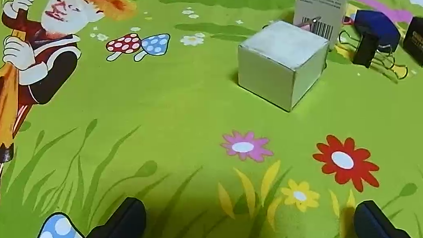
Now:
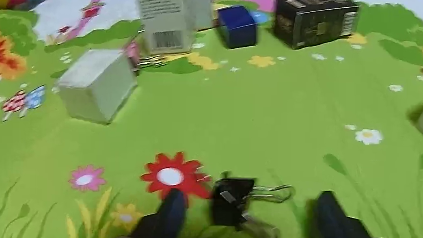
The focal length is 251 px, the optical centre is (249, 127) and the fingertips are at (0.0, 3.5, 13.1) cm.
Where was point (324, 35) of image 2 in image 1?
out of view
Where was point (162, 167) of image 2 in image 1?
[334, 150]
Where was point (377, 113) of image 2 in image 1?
out of view
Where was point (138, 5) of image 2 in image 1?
out of view
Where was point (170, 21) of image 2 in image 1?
[326, 12]
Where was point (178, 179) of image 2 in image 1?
[351, 164]
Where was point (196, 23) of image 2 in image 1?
[341, 19]
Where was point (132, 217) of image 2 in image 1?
[307, 197]
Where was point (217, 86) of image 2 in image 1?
[370, 85]
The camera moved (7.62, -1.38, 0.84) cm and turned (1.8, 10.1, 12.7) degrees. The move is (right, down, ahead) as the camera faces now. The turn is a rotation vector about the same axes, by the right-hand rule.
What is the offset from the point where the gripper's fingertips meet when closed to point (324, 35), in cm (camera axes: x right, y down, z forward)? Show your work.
In image 1: out of view, so can't triangulate
Depth by eye ≈ 22.3 cm
Right of the camera ≈ 7.2 cm
Down from the camera ≈ -8.9 cm
From the fingertips = (right, down, depth) − fingertips = (7.2, -8.9, 22.3) − (0.0, 3.5, 13.1) = (7.2, -12.4, 9.2) cm
If I closed now, would that point be between the fingertips? no
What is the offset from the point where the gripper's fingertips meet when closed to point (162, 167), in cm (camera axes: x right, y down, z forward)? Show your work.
In image 1: (334, 150)
Lens distortion: small
Without the rotation = (334, 150) rotated by (-1.8, -10.1, -12.7) degrees = (291, 143)
Shift in x = 291 − 162 = 129 px
Pixels from centre = 291 − 249 = 42 px
Depth = (focal length × move right − pixels from centre × move ahead) / shift = (251 × 7.62 − 42 × 0.84) / 129 = (1912.62 − 35.28) / 129 = 1877.34 / 129 = 14.6 cm
Right of the camera ≈ -5.3 cm
Down from the camera ≈ 2.5 cm
From the fingertips = (right, down, depth) − fingertips = (-5.3, 2.5, 14.6) − (0.0, 3.5, 13.1) = (-5.3, -1.0, 1.5) cm
If I closed now, would that point be between the fingertips? no
